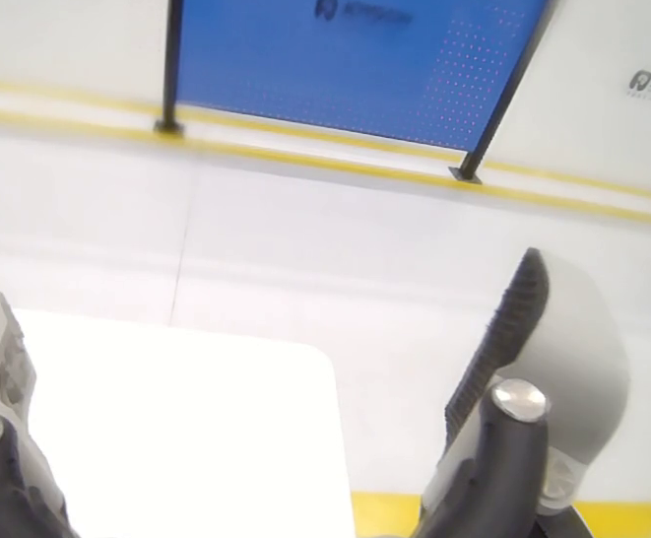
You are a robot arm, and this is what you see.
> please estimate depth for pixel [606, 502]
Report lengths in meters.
I'd estimate 1.227m.
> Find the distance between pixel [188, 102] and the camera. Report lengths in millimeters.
I'd estimate 2033mm.
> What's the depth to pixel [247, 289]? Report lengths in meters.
1.435m from the camera.
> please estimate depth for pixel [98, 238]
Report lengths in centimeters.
143.5cm or so.
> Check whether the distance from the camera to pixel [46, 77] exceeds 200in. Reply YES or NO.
NO.
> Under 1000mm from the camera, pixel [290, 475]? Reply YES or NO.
YES.
